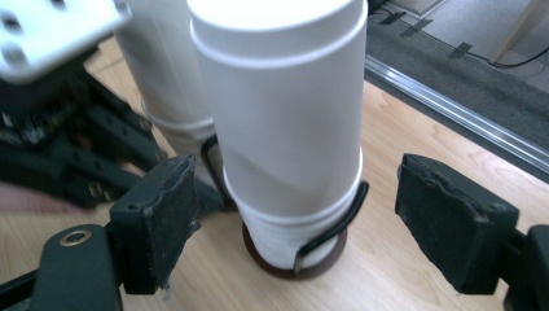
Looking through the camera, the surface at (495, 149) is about 103.6 cm away.
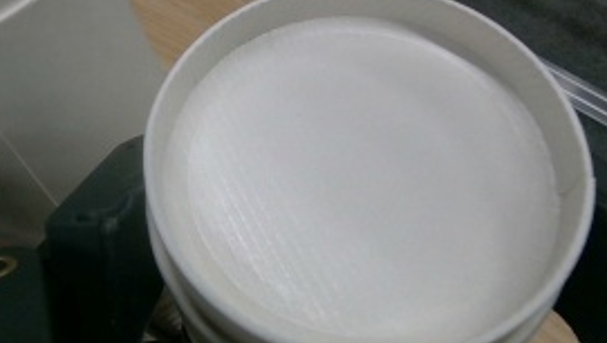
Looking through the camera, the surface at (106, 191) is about 7.3 cm away.
